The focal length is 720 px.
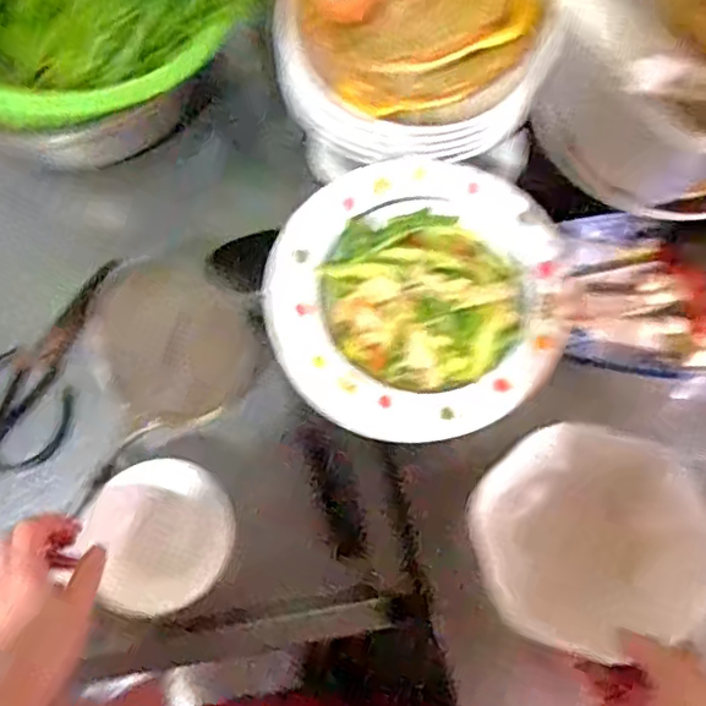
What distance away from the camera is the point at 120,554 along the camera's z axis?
586 mm

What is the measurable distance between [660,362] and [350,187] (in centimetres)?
30.5

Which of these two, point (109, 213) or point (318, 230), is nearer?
point (318, 230)

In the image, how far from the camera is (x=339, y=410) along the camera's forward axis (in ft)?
1.724

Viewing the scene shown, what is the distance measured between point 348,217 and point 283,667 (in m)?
0.361

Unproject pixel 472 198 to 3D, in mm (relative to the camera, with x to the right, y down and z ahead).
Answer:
(93, -120, 571)

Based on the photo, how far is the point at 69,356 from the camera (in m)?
0.665

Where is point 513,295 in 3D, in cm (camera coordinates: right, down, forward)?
(11.6, -4.2, 53.7)

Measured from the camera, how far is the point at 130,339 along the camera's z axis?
2.165 ft

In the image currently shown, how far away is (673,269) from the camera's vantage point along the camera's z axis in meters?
0.635

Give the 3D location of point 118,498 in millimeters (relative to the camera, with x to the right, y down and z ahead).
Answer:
(-193, 119, 581)

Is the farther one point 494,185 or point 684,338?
point 684,338

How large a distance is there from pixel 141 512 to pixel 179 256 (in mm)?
237

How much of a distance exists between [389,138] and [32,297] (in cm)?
41.6

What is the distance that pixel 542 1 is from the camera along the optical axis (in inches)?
20.52

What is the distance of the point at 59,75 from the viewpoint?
2.041 ft

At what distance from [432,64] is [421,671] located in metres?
0.469

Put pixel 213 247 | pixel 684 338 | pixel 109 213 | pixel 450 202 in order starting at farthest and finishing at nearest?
pixel 109 213, pixel 213 247, pixel 684 338, pixel 450 202

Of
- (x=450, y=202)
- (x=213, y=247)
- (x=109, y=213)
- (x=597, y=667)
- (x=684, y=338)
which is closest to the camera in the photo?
(x=597, y=667)

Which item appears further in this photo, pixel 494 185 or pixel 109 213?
pixel 109 213

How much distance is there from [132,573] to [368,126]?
420 millimetres

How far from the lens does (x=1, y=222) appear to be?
0.718m

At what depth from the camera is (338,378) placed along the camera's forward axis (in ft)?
1.735
